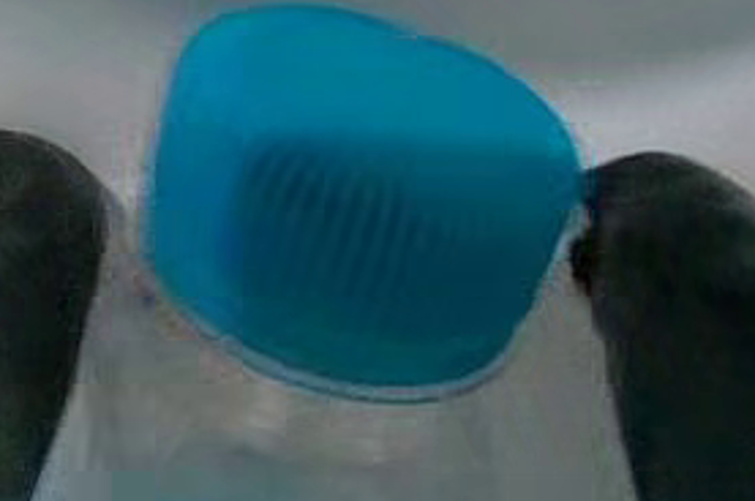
<question>In top-left-origin pixel coordinates, is the y of the blue cap seen at (361, 200) minus the y of the bottle seen at (287, 426) positive or negative?</question>
<answer>negative</answer>
<question>Cropping away the lower part of the picture bit by bit, which of the bottle seen at (287, 426) or the blue cap seen at (361, 200) is the last to remain?</question>
<answer>the blue cap</answer>
